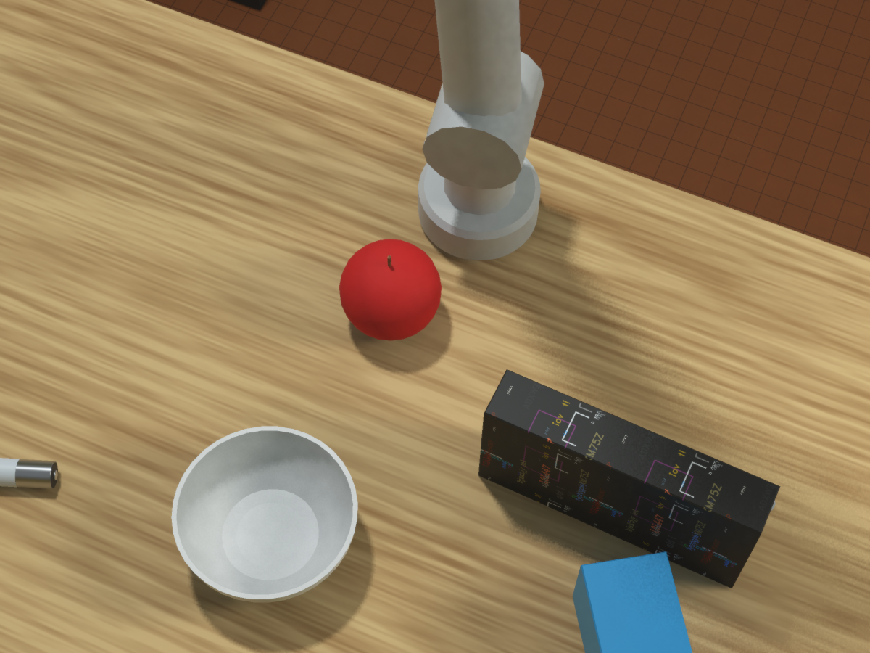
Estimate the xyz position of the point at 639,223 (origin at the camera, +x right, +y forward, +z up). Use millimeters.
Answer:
(148, 1090, 74)

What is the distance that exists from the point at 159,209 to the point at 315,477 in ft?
0.82

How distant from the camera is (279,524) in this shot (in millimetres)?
969

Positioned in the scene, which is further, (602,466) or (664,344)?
(664,344)

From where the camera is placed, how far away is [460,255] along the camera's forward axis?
1.07 m

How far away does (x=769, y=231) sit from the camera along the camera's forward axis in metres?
1.09

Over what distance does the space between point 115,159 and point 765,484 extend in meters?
0.53

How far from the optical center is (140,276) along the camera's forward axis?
106.4cm

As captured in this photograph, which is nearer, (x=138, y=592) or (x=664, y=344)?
(x=138, y=592)

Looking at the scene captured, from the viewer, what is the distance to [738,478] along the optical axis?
2.918 ft

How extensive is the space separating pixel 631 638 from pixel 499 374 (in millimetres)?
223

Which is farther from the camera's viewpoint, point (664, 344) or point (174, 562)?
point (664, 344)

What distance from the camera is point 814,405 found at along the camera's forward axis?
3.344 feet

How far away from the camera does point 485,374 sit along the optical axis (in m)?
1.03

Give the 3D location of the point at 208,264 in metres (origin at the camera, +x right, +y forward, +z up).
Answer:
(-0.161, 1.069, 0.044)

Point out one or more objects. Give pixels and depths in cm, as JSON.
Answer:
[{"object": "bowl", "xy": [264, 514], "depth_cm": 97.3}]

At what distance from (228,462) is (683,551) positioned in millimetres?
294

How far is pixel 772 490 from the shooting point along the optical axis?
88.6 cm
